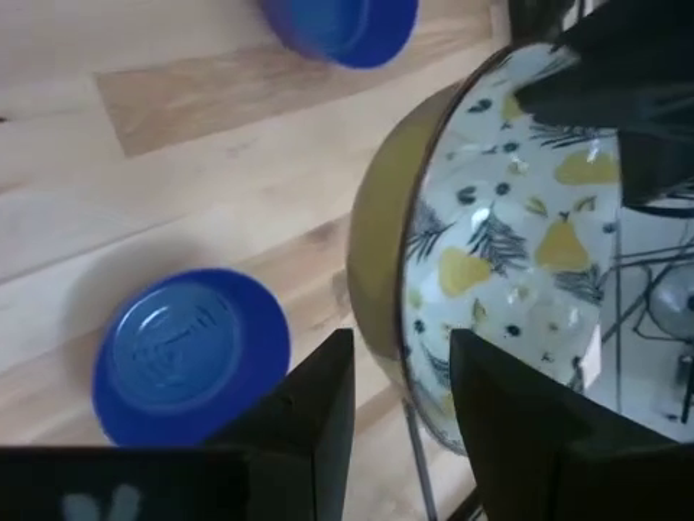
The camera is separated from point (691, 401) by 138.3 in.
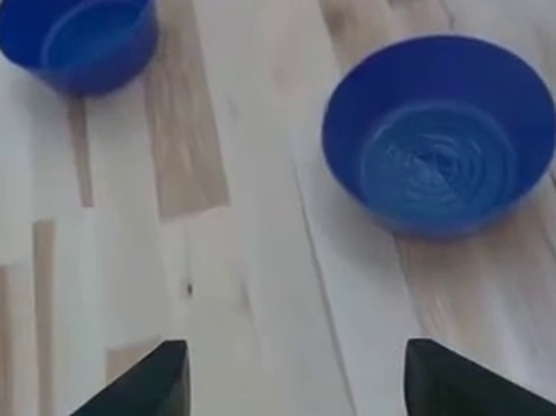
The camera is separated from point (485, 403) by 3.2 in.
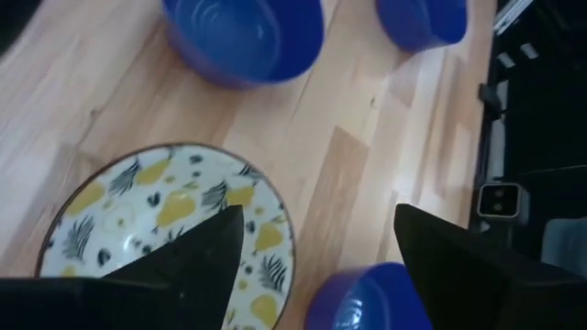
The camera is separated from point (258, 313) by 6.9 in.
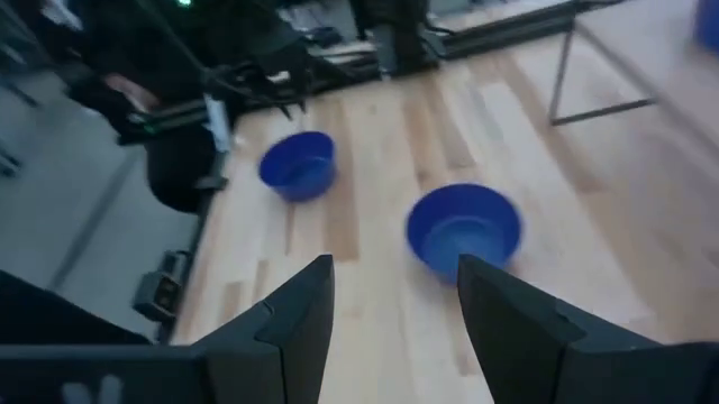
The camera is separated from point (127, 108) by 28.5 in.
